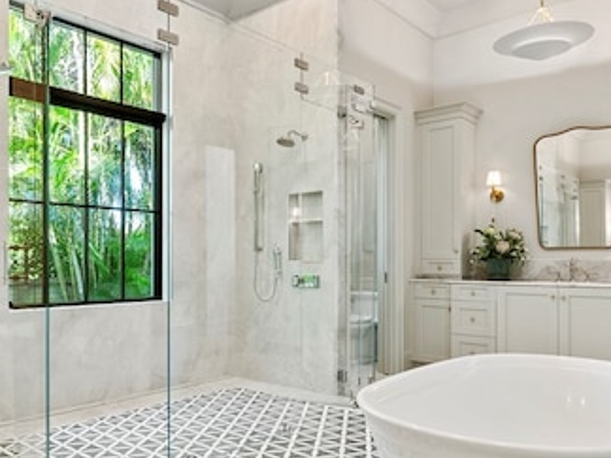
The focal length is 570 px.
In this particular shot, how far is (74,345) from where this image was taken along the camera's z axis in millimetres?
3442

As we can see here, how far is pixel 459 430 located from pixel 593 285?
2564 mm

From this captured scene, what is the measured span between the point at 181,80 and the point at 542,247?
11.3ft

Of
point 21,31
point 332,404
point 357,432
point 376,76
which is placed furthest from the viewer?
point 376,76

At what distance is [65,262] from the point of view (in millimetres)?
2875

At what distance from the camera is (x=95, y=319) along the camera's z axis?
355 centimetres

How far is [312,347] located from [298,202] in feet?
3.52

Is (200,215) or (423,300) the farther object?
(423,300)

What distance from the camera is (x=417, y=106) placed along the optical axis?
584 cm

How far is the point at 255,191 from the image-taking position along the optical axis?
4.14 m

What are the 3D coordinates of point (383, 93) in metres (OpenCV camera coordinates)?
(0.64, -1.18, 5.26)

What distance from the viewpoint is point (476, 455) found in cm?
160

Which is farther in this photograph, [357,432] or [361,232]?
[361,232]

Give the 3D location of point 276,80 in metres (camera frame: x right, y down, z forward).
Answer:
(-0.24, -1.10, 4.33)

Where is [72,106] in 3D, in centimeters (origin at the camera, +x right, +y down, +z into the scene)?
(-154, -81, 359)

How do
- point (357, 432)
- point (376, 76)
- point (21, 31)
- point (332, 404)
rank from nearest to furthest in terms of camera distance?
point (21, 31), point (357, 432), point (332, 404), point (376, 76)

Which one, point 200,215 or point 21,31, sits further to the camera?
point 200,215

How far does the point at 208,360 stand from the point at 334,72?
2.39 m

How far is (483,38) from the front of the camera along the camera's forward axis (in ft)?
19.0

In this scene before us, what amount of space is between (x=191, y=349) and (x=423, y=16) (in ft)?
12.6

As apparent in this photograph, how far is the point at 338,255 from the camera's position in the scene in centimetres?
431

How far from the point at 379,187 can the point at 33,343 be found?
3594mm

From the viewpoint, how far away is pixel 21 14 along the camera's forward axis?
92.5 inches
